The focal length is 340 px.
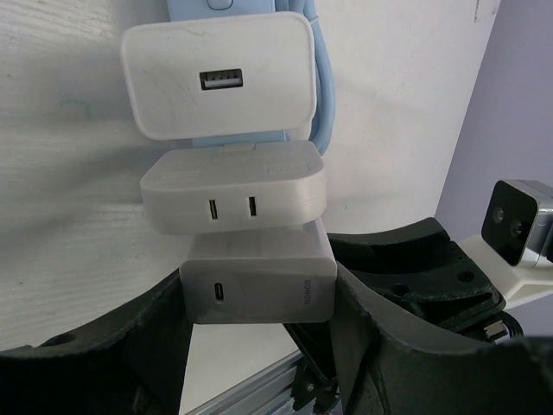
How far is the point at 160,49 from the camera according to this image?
0.101 metres

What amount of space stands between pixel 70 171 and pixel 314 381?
351 mm

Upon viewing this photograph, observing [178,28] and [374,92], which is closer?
[178,28]

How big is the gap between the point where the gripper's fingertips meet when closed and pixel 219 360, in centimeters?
16.8

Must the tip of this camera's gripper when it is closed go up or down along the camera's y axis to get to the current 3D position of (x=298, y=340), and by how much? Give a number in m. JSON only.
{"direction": "down", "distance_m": 0.046}

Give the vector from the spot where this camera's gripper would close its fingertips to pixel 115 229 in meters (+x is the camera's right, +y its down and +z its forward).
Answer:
(-0.081, -0.014, 0.031)

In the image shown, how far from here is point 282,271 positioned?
11.5 cm

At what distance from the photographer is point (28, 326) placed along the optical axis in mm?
162

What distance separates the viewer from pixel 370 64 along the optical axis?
30.2cm

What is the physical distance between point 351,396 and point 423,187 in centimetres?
45.1

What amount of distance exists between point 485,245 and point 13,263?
254 mm

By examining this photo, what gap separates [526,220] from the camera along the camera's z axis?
0.177 m

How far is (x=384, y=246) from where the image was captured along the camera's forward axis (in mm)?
209

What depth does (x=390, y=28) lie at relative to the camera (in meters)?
0.308

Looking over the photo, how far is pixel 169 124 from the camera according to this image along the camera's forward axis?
10.9 centimetres

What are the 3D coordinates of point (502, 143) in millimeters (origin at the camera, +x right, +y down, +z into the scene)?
(370, -113, 560)

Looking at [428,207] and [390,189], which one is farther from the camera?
[428,207]

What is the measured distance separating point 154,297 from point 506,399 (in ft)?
0.293

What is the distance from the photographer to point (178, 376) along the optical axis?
110 millimetres

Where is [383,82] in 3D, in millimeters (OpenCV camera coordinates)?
(98, -124, 326)

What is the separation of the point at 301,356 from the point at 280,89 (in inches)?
13.26

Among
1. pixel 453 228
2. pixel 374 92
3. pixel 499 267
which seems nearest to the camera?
pixel 499 267

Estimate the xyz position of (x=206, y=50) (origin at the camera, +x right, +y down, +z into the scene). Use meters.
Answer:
(-0.023, -0.049, 0.102)

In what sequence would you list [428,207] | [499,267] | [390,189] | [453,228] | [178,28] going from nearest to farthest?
[178,28] → [499,267] → [390,189] → [428,207] → [453,228]

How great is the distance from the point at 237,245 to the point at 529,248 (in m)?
0.156

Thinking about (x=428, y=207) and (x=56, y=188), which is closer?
(x=56, y=188)

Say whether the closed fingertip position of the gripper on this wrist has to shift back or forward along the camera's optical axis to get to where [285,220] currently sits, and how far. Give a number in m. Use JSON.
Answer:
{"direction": "back", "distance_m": 0.038}
